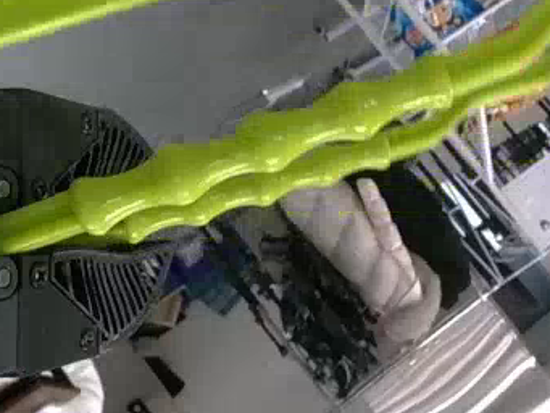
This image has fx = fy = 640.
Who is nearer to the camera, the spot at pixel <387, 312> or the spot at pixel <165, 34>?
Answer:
spot at pixel <165, 34>
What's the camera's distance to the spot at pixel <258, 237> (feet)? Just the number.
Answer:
11.1
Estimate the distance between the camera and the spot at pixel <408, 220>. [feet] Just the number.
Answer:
11.1
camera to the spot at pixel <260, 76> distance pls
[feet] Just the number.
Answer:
10.5
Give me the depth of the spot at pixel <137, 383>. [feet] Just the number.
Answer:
12.4
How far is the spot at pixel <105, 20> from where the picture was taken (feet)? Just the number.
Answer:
7.4
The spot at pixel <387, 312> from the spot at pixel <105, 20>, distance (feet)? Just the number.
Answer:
6.9
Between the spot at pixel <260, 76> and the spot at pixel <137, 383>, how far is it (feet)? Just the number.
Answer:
6.3
